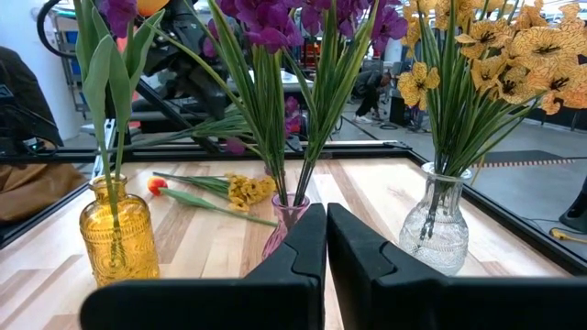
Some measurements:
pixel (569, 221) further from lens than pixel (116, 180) Yep
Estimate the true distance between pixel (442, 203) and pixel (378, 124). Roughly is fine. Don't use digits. Four thousand five hundred thirty-four millimetres
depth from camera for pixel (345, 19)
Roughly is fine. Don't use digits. Two hundred twenty-five millimetres
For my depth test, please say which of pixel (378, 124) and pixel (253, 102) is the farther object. Pixel (378, 124)
